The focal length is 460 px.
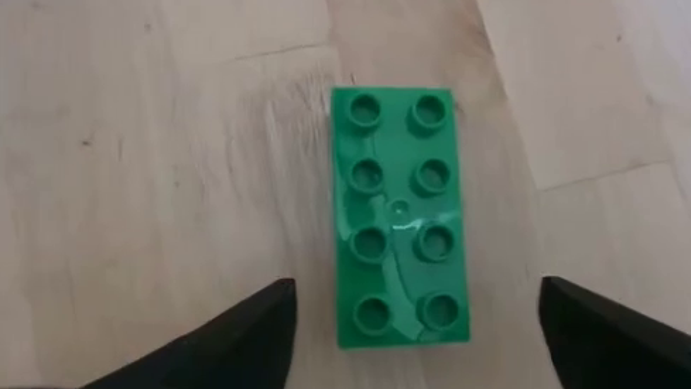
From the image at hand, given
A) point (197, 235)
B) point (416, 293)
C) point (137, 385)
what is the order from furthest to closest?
point (197, 235) → point (416, 293) → point (137, 385)

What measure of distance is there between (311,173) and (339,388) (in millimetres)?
54

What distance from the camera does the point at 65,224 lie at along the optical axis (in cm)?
11.3

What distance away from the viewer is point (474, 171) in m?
0.121

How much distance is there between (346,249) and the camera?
0.096 metres

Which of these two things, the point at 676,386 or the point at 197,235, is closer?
the point at 676,386

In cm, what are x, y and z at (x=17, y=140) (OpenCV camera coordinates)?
(-8.1, -1.3, 11.7)

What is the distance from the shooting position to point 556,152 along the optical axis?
0.124 metres

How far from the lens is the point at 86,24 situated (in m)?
0.124

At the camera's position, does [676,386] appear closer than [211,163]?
Yes

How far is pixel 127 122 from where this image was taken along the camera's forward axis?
120mm

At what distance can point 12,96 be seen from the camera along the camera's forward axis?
0.119 m

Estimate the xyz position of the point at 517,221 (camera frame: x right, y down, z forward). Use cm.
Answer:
(4.6, 0.7, 11.9)

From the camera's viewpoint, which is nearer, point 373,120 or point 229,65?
point 373,120

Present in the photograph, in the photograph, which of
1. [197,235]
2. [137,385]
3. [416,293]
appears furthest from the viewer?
[197,235]

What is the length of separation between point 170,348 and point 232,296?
0.042 metres

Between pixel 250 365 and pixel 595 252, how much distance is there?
3.72 inches

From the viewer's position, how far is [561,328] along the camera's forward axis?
0.090 meters

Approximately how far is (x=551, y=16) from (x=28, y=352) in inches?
6.41

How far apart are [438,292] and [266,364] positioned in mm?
37

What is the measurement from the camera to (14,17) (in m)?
0.124

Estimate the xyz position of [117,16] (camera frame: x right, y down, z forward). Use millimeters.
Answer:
(-60, -47, 125)

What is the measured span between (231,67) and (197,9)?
0.062 feet
